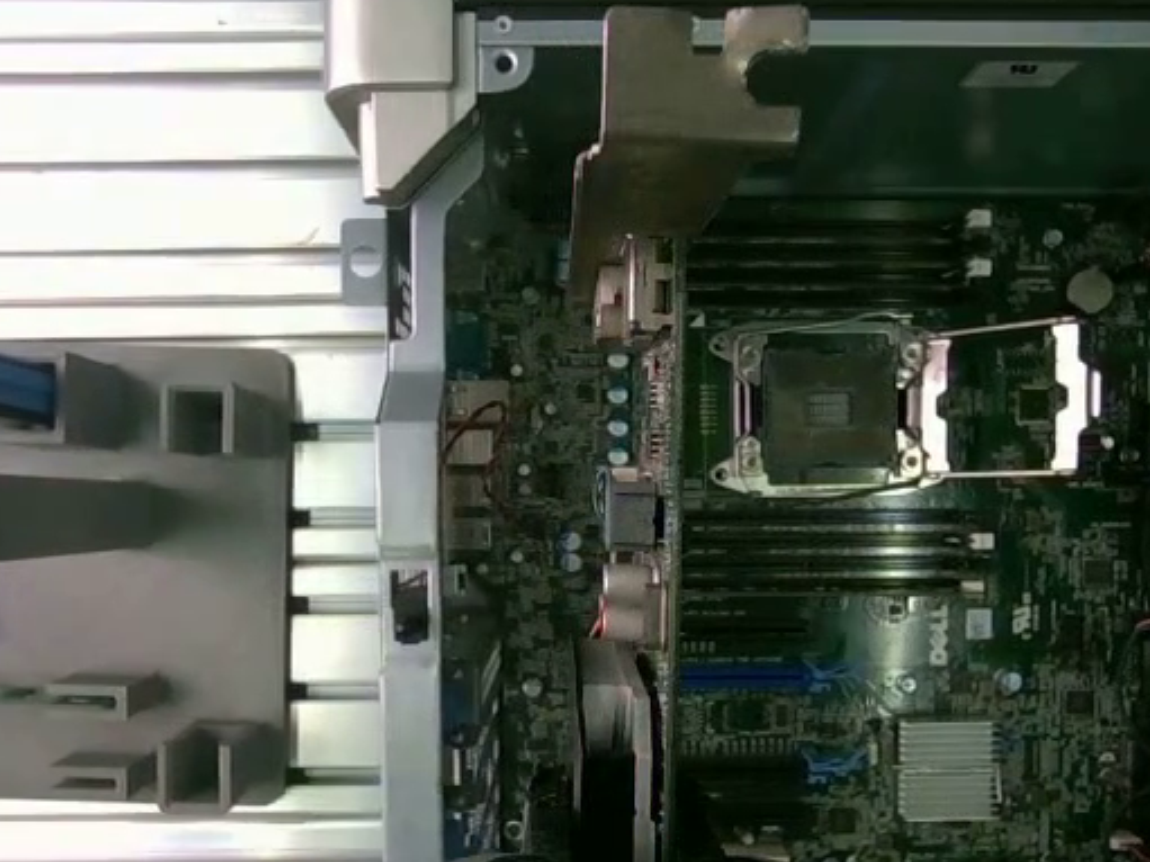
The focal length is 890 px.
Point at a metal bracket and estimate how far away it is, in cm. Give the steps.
Location: (399, 41)
Endpoints: (327, 94), (475, 94)
Span in the image = 475 - 327 = 148 px
Physical span ≈ 4.1 cm
Depth = focal length * physical span / span in the image = 890 * 4.1 / 148 = 24.7 cm
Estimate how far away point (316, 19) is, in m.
0.397
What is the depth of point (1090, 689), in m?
0.388
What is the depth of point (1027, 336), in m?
0.384
